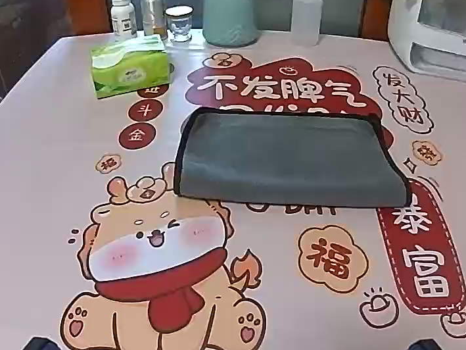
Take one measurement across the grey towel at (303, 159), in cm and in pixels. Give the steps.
Actual size ≈ 30.1 cm
Edge pixels: (176, 154), (396, 164)
Size in the image = √((396 − 176)² + (164 − 154)²) = 220 px
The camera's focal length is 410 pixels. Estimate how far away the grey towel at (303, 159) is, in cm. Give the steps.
Distance from the camera = focal length × actual size / size in the image = 410 × 30.1 / 220 = 56.1 cm
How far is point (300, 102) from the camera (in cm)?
64.4
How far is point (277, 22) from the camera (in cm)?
86.3
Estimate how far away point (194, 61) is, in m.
0.739
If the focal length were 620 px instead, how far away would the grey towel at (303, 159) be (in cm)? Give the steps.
Distance from the camera = focal length × actual size / size in the image = 620 × 30.1 / 220 = 84.8 cm
